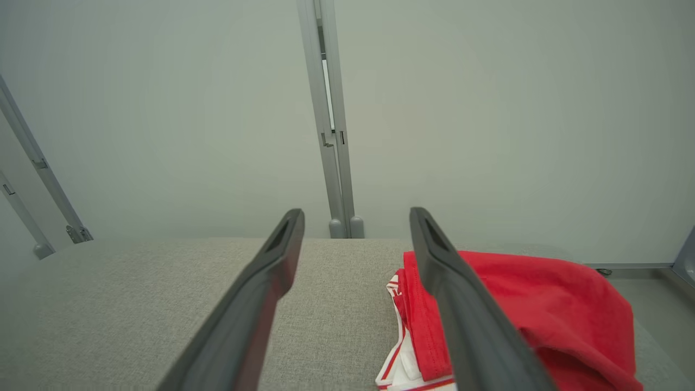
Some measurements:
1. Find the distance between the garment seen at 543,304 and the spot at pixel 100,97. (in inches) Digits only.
37.3
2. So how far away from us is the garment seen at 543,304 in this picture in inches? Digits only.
8.7
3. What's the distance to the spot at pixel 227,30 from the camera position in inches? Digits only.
20.6
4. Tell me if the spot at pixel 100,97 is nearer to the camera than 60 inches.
yes
